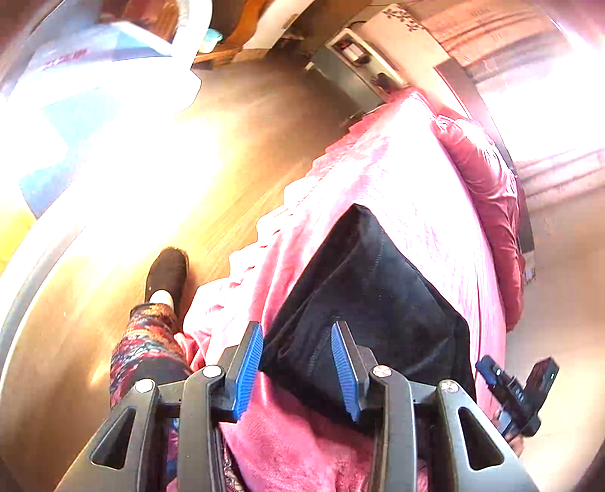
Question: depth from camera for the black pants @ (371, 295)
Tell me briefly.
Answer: Measured from the camera, the black pants @ (371, 295) are 21.9cm away.

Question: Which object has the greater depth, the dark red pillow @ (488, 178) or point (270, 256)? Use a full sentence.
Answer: In this photo, of the dark red pillow @ (488, 178) and point (270, 256), the more distant one is the dark red pillow @ (488, 178).

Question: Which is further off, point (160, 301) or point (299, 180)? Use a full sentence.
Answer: Depth comparison of point (160, 301) and point (299, 180): the farther is point (299, 180).

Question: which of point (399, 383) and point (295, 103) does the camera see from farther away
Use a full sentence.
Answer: Checking point (399, 383) against point (295, 103), the farther from the camera turns out to be point (295, 103).

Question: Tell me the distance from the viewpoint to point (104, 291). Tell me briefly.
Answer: The distance from the camera to point (104, 291) is 43.2cm.

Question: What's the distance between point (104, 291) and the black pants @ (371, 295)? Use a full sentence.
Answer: The real-world distance between point (104, 291) and the black pants @ (371, 295) is approximately 59.6cm.

